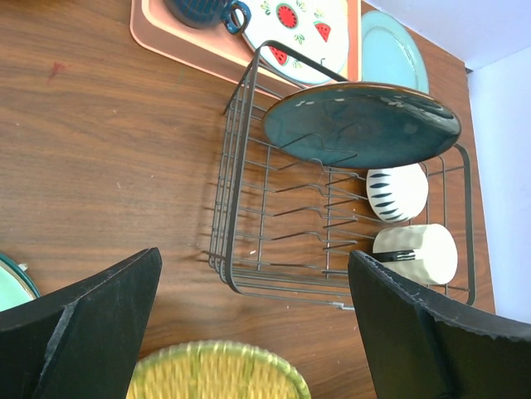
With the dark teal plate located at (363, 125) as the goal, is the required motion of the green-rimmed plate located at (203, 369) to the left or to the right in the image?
right
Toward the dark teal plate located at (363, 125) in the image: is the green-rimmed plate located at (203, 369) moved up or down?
up
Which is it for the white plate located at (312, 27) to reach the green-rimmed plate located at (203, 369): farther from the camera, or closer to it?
closer
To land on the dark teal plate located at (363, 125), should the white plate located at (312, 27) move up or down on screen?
down
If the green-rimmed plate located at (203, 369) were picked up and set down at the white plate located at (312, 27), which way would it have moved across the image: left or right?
right
